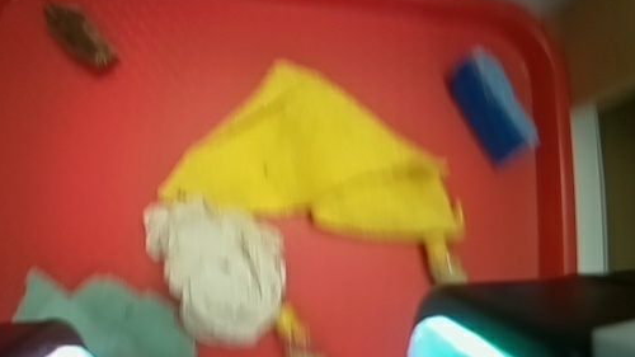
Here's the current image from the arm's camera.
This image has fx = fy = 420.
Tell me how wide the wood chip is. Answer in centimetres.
Probably around 2.3 cm.
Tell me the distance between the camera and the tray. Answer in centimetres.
It's about 25.5 cm away.
